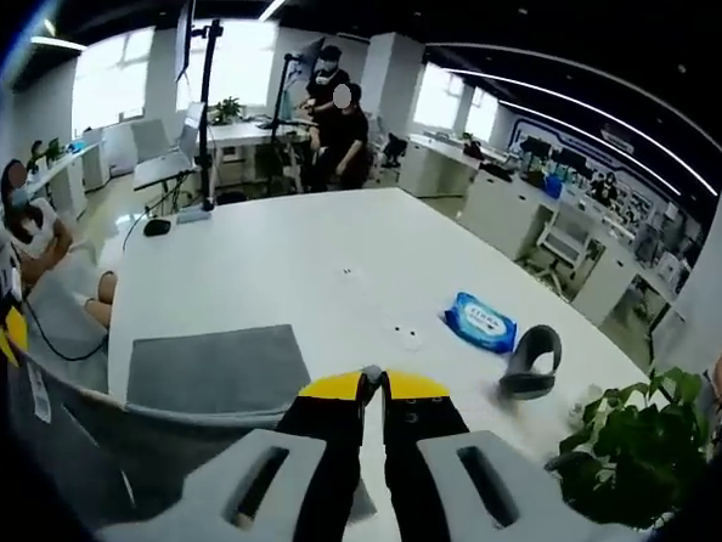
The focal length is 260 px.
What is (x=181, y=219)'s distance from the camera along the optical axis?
2.195 feet

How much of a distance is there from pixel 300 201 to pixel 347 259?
0.387m

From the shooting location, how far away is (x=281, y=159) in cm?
234.8

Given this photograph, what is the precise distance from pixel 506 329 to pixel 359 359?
34.2 centimetres

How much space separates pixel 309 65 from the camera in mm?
1425

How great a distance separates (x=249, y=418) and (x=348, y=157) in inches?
83.50

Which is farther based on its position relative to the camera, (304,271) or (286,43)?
(286,43)

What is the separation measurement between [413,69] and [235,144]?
371.1 cm

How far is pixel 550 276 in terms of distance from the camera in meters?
2.182

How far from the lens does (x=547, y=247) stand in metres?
1.967

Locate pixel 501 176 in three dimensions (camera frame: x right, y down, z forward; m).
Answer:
(1.534, -1.013, 2.365)

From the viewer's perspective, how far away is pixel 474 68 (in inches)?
149.66

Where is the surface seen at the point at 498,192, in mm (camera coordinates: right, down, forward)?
(1444, -806, 2318)

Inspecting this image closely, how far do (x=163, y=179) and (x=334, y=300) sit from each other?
769 millimetres

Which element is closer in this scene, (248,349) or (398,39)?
(248,349)

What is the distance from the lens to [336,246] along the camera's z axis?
0.716 metres

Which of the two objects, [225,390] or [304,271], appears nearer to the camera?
[225,390]

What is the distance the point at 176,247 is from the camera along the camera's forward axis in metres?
0.577

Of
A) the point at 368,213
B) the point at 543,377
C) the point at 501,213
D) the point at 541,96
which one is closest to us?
the point at 543,377

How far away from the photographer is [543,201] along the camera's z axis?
6.841ft

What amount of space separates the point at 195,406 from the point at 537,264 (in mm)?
3167

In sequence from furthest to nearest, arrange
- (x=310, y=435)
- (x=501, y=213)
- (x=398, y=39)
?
(x=398, y=39), (x=501, y=213), (x=310, y=435)

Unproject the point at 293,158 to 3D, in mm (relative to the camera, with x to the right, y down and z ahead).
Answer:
(-676, -1107, 2311)
